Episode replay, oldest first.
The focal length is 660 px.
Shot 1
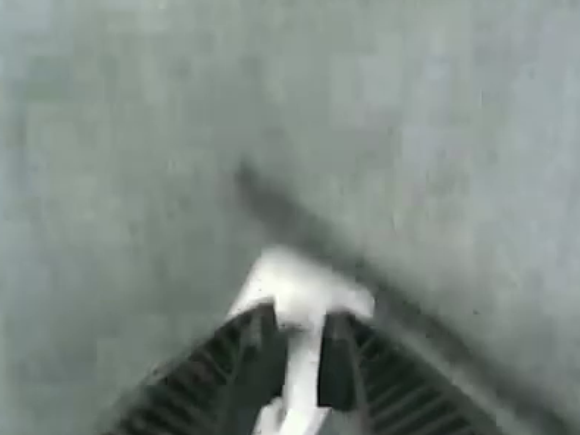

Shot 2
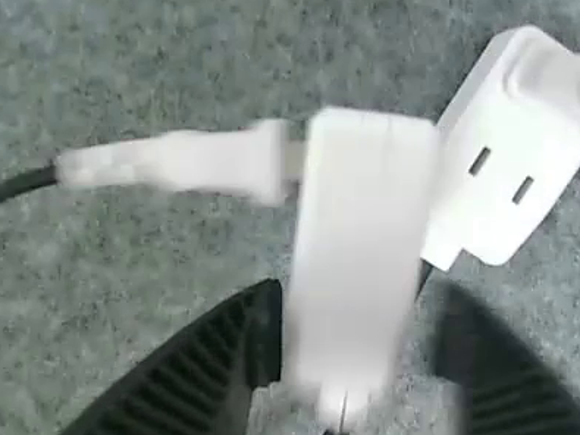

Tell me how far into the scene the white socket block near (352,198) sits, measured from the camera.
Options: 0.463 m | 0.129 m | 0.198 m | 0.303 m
0.129 m
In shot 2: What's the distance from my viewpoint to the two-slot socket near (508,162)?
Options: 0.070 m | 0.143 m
0.143 m
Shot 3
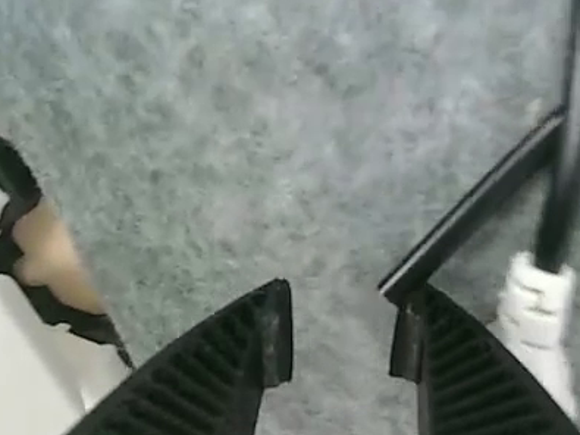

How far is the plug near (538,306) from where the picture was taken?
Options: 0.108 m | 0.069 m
0.108 m
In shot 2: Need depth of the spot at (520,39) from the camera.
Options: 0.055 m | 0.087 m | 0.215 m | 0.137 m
0.137 m
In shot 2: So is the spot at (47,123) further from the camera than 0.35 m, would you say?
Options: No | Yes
No
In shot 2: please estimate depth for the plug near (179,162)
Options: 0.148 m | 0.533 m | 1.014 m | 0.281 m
0.148 m
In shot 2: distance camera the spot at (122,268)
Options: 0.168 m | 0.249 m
0.168 m
